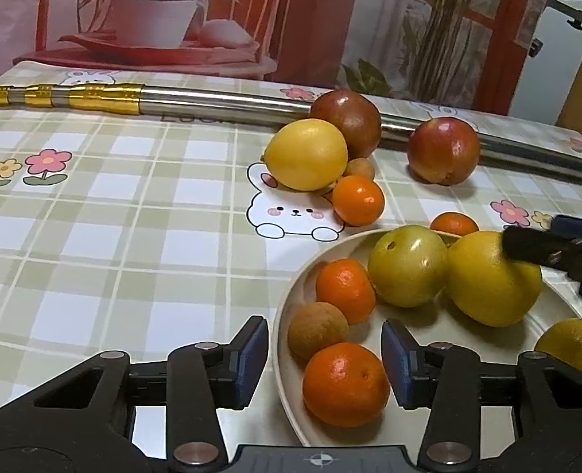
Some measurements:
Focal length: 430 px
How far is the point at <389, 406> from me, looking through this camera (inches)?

The camera is 7.0 inches from the point at <389, 406>.

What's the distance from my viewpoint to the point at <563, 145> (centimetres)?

Approximately 51.8 centimetres.

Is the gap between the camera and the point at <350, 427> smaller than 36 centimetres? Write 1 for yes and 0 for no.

1

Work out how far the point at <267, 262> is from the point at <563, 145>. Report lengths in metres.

My estimate is 0.508 metres.

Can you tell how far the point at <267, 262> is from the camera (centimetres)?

It's about 25.4 centimetres away.

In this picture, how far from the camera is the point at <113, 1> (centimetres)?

Roughly 54.0 centimetres from the viewpoint.

